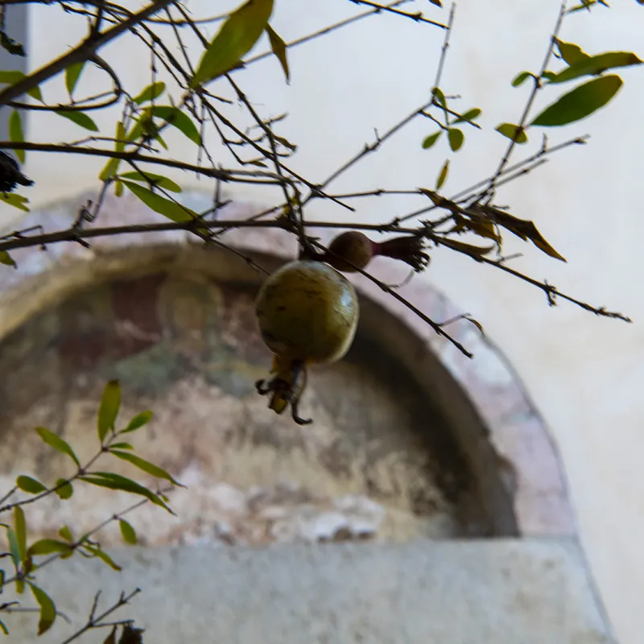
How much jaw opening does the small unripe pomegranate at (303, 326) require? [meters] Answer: 0.05 m or so.
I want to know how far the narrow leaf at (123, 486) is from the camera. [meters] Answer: Its depth is about 0.56 m.
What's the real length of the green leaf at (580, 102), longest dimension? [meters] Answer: 0.05 m, roughly.
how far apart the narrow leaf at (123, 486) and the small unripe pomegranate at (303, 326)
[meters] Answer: It comes to 0.19 m.
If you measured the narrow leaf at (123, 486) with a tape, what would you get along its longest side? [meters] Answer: I'd guess 0.06 m.
